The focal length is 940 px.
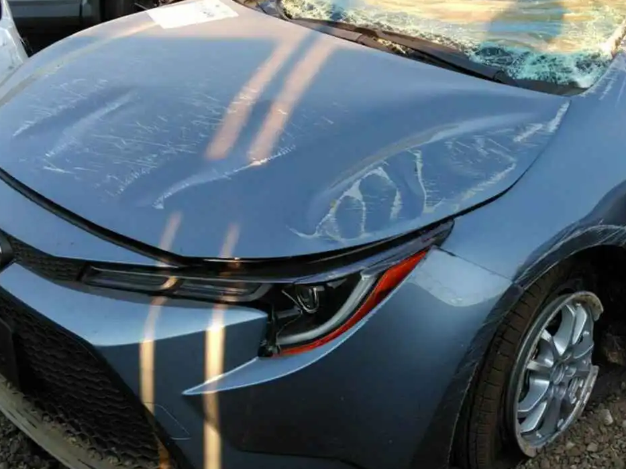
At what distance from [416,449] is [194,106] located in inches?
41.8

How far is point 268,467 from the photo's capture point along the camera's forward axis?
2.20m

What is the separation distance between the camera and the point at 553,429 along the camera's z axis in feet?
8.92

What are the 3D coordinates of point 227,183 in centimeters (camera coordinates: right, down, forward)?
(-19, -12, 222)

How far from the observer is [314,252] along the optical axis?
6.77 feet

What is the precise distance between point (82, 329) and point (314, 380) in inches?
20.4

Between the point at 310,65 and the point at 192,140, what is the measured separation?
51cm

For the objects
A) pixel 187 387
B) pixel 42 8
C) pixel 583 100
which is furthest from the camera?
pixel 42 8

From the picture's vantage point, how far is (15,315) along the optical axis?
2317 millimetres

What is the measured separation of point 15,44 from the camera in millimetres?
4410

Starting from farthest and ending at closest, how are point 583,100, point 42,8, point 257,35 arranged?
point 42,8, point 257,35, point 583,100

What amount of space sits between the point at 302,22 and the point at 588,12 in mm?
946

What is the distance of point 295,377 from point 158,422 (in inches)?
12.9

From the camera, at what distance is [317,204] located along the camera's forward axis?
2.15 metres

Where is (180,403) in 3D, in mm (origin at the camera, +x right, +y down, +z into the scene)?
(-285, 370, 2102)

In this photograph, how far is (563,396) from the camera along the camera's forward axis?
2689mm

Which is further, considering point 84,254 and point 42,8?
point 42,8

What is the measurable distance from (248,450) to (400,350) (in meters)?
0.41

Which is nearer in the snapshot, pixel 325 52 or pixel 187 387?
pixel 187 387

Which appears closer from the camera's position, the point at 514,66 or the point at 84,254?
the point at 84,254

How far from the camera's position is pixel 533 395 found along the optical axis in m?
2.58

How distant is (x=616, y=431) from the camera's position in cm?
288

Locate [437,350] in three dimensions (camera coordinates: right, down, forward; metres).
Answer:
(0.29, 0.27, 2.15)
